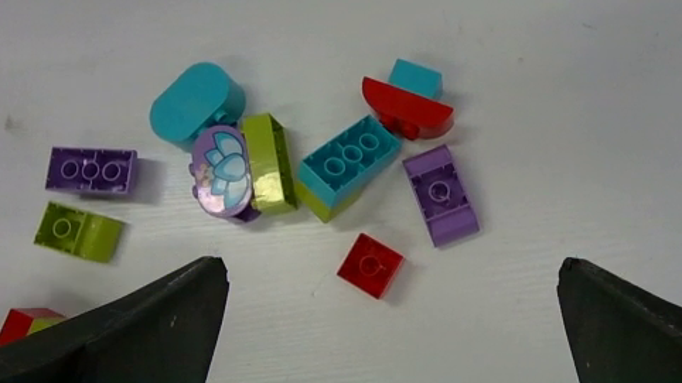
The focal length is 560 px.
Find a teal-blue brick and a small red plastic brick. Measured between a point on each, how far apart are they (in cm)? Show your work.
Teal-blue brick: pixel (341, 167), depth ≈ 34.9 cm
Small red plastic brick: pixel (370, 266), depth ≈ 35.5 cm
Offset across the image ≈ 6.5 cm
Depth offset = 35.5 - 34.9 = 0.6 cm
Distance = √(offset across the image² + depth offset²) = √(6.5² + 0.6²) = 6.5 cm
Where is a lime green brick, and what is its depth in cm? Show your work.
Pixel: (266, 137)
Opposite edges: (260, 115), (277, 213)
Size in the image = √((277 - 260)² + (213 - 115)²) = 99 px
Actual size ≈ 6.6 cm
Depth = focal length · actual size / size in the image = 560 · 6.6 / 99 = 37.3 cm
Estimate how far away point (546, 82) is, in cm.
38.2
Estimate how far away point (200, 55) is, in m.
0.42
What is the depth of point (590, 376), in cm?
12.4
